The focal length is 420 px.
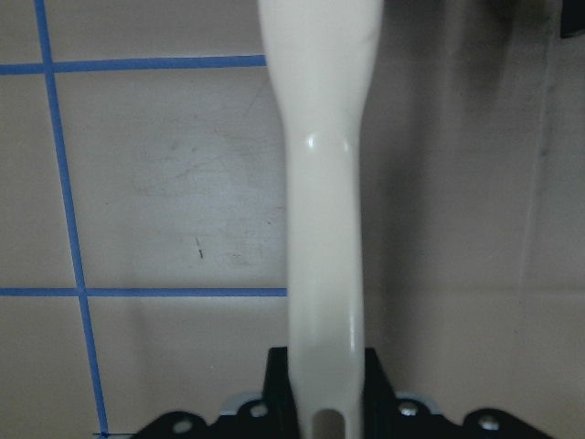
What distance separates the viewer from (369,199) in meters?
0.432

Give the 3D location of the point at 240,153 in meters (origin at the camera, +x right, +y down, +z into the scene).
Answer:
(-0.054, -0.069, 0.427)

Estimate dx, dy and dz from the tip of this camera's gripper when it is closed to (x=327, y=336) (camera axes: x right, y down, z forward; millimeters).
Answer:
(-3, -24, -36)

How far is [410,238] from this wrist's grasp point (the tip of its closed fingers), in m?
0.302

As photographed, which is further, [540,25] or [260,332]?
[260,332]

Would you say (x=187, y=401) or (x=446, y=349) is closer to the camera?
(x=446, y=349)

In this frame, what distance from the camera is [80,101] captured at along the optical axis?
0.422 metres

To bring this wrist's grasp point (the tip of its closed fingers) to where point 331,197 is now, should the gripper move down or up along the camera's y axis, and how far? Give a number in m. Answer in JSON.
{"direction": "up", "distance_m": 0.065}

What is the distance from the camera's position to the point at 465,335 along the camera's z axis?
0.462m

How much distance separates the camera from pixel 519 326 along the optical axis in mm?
456

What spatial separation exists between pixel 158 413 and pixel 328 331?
465mm

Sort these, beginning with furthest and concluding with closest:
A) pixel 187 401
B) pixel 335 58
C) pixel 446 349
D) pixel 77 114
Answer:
1. pixel 187 401
2. pixel 446 349
3. pixel 77 114
4. pixel 335 58

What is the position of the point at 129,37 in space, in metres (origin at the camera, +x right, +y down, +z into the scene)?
(-0.159, -0.176, 0.406)

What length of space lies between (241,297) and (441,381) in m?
0.245

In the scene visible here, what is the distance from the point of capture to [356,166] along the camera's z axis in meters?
0.127

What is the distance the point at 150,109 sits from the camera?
42.1cm

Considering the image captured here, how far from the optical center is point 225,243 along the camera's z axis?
1.481 ft

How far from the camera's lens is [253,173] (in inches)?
16.99

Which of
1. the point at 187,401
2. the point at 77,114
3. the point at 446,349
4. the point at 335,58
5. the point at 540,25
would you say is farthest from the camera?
the point at 187,401

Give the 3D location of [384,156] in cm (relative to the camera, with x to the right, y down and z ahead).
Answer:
(8.9, -6.4, 42.1)

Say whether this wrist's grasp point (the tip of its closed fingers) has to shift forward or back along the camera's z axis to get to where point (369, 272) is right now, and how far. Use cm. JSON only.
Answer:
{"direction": "forward", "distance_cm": 29.1}

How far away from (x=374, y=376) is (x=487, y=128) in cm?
34.6

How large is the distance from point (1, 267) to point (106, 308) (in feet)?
0.409

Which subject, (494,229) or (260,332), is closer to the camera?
(494,229)

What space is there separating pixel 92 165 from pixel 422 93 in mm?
338

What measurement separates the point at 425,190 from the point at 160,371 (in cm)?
36.0

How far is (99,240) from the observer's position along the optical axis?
18.02 inches
